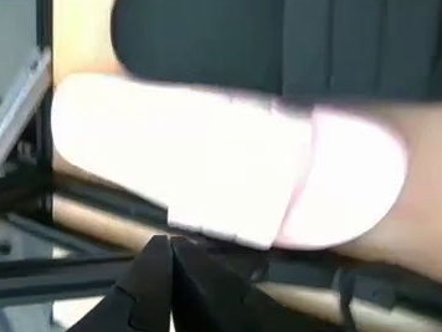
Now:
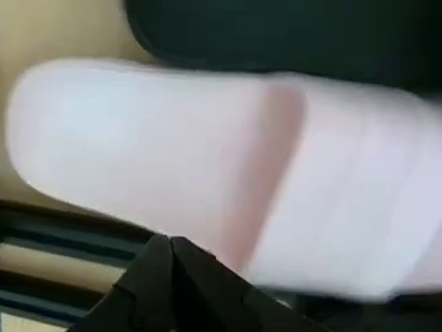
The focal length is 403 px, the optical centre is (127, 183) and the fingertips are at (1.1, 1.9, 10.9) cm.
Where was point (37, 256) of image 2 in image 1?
[76, 210]
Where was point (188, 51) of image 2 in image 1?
[149, 67]
